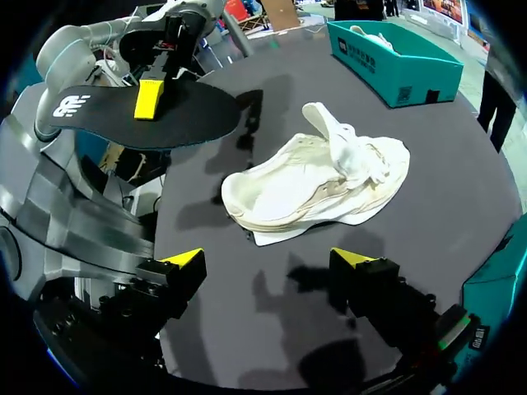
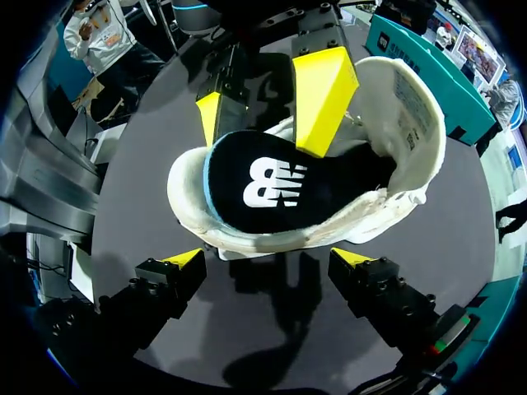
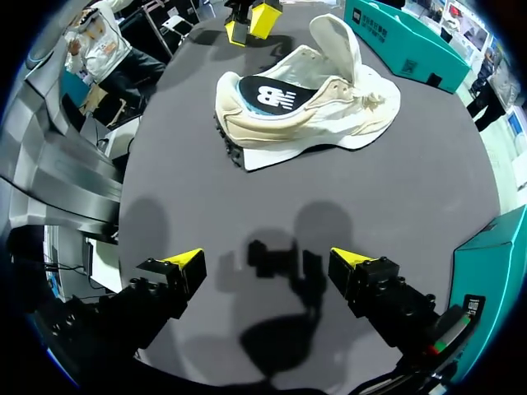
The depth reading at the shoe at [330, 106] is 15.0 cm.
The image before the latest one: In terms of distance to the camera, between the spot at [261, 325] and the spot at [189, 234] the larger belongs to the spot at [189, 234].
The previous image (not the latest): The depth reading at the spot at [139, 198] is 21.1 cm.
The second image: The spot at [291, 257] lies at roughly 17.8 cm from the camera.
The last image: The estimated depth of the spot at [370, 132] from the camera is 20.1 cm.
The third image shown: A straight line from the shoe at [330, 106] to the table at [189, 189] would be 21.6 cm long.
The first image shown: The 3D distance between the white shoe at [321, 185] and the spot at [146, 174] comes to 203.2 cm.
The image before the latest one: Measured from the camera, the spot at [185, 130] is 24.7 cm away.
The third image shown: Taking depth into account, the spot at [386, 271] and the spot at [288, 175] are 17.8 cm apart.
